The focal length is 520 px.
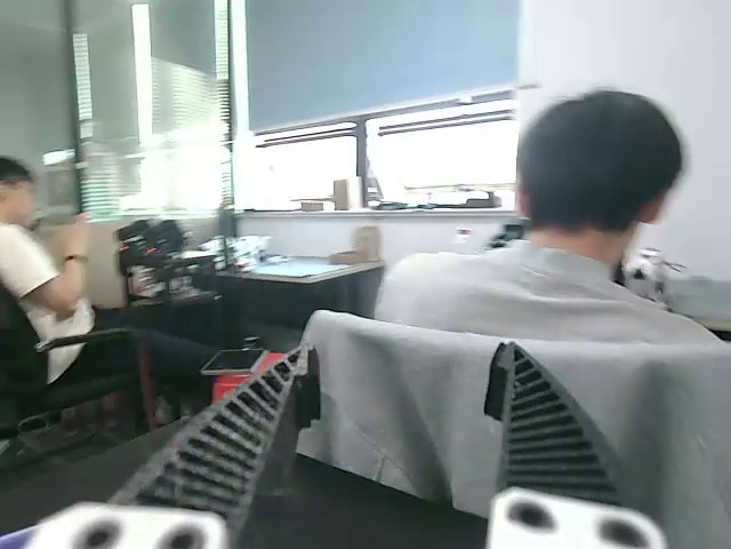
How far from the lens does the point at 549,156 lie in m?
0.623

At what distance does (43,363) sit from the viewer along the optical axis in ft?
5.161

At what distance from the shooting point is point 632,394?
489 mm

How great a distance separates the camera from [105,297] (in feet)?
8.332

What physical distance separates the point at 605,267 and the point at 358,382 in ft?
1.034

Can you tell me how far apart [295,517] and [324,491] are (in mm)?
48

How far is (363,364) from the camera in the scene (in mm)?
592

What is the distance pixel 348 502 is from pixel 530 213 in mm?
407

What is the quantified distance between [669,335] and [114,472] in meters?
0.630

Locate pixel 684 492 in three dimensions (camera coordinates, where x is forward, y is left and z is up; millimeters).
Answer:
(460, -290, -200)

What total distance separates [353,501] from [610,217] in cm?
42.9

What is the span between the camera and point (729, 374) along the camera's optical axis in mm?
462

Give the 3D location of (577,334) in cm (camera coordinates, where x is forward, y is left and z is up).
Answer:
(54.4, -22.8, -7.0)

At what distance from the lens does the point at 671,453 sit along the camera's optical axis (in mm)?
466

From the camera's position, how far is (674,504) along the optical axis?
0.463 m

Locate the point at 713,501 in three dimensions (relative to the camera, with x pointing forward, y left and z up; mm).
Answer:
(452, -311, -205)

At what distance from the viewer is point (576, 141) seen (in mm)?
605

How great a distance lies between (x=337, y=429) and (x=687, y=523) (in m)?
0.357
